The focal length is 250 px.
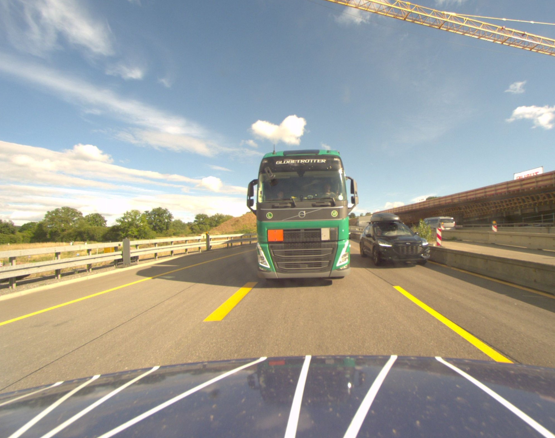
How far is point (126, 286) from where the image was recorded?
8.60 metres

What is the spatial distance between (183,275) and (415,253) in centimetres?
859

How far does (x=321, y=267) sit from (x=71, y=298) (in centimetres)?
662

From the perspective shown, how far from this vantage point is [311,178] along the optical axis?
249 inches

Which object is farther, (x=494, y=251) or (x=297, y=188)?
(x=494, y=251)

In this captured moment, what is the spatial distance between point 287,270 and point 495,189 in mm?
35292

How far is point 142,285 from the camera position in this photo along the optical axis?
8.59m

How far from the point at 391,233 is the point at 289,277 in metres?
6.83

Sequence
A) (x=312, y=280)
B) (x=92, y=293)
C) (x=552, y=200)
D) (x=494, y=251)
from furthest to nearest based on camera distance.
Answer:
(x=552, y=200) > (x=494, y=251) > (x=92, y=293) > (x=312, y=280)

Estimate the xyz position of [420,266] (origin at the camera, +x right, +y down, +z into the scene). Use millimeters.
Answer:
(5456, 1812, 8948)

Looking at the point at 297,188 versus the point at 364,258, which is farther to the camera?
the point at 364,258

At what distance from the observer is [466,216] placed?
37.1m

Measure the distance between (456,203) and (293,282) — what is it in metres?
42.0

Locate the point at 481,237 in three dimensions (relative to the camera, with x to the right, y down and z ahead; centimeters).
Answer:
(1425, 130, 1588)

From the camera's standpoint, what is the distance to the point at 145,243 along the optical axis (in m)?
13.6

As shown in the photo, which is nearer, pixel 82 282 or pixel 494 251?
pixel 82 282

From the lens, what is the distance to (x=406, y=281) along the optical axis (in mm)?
6909

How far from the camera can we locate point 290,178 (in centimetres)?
631

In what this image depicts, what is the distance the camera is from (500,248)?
12.7 m

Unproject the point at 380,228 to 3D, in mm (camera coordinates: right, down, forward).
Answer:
(4567, 402, 10576)

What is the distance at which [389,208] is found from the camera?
65.9m

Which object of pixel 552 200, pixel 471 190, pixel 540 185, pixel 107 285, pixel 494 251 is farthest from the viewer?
pixel 471 190

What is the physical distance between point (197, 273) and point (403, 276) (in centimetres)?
743
